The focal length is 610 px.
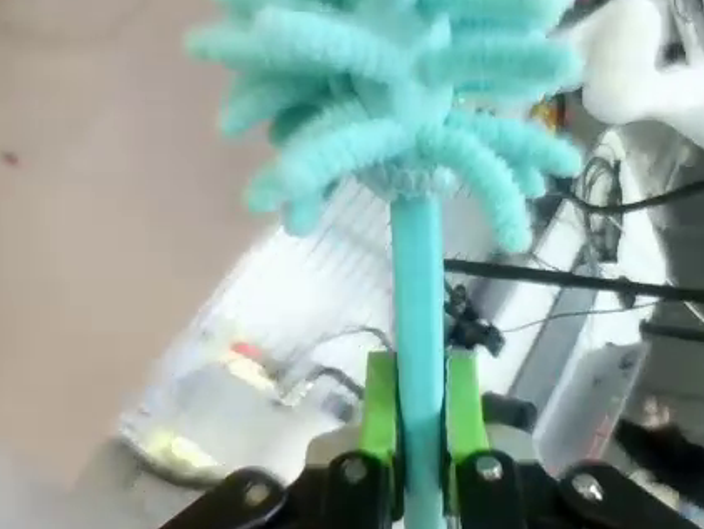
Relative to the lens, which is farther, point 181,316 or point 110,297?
point 181,316

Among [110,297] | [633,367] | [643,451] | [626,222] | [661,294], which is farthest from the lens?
[643,451]

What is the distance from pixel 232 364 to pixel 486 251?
617 mm

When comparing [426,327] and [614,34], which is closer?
[426,327]

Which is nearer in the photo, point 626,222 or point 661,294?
point 661,294

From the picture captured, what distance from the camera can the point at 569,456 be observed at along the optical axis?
1.169m

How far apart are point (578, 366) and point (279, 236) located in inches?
31.78

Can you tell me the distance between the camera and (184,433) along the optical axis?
841mm

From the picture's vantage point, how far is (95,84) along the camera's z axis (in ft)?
2.007

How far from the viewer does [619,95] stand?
34.58 inches

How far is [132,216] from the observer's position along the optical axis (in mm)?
661

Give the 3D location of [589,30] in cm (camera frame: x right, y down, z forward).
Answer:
(40.7, -40.6, 93.9)

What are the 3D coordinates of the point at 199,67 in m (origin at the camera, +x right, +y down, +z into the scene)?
(-0.187, -0.232, 0.685)

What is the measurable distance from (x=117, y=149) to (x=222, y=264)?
0.193 meters

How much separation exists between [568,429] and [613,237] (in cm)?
47.4

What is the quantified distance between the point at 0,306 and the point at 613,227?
1.281 meters

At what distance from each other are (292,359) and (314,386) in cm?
6.2

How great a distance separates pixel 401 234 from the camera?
0.363ft

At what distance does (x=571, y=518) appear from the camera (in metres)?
0.093

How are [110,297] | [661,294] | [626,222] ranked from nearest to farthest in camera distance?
[110,297]
[661,294]
[626,222]

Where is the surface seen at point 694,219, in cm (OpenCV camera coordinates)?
(199.3, -24.9, 313.4)

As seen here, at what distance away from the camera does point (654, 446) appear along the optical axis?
5.899 feet

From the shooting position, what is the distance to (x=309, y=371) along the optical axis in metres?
1.002
